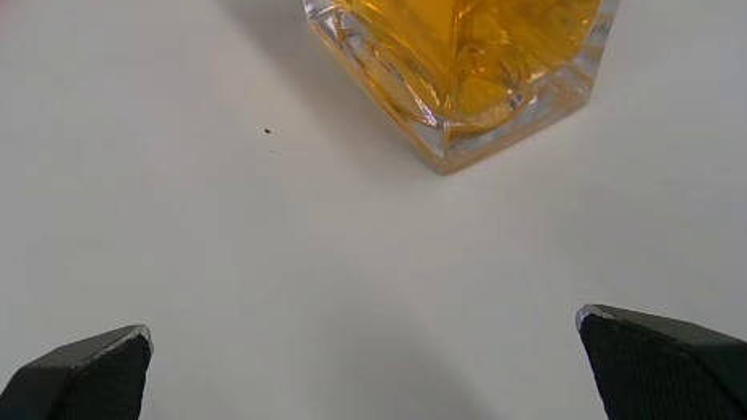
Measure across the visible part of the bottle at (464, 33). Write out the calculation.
True size ≈ 8.8 cm
Edge pixels: (318, 33), (608, 33)
Size in the image = 608 - 318 = 290 px
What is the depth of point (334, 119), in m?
0.190
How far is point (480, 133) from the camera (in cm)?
17.0
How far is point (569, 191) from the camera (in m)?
0.163
